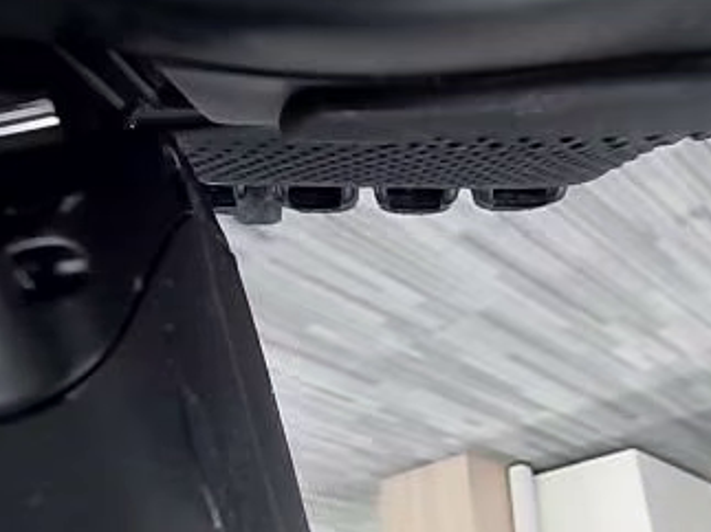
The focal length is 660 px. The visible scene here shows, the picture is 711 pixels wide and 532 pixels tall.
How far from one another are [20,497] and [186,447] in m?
0.014

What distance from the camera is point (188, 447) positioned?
0.190 ft

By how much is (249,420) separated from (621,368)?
52.44 inches

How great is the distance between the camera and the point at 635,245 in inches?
40.85

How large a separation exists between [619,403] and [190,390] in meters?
1.461

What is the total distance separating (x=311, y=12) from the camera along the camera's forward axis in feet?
0.167

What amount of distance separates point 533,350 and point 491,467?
448 mm

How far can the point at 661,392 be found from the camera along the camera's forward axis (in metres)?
1.352

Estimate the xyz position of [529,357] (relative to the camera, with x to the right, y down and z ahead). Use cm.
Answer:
(32.4, 17.3, 124.7)

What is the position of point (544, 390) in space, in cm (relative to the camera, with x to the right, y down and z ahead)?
(37.9, 25.1, 133.3)

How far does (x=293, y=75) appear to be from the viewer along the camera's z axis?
58 mm

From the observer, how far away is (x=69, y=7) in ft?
0.163

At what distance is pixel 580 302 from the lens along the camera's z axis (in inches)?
44.50

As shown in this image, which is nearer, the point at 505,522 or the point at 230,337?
the point at 230,337

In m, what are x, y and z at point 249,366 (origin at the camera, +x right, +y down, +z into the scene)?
(-0.011, 0.011, 0.072)

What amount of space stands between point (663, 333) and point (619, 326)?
0.083 meters

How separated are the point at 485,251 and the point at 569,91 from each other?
99.1cm

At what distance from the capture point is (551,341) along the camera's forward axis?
121.1cm

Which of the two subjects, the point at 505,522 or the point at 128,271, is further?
the point at 505,522

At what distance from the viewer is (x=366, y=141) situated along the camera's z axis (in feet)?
0.233

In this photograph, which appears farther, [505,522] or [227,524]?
[505,522]
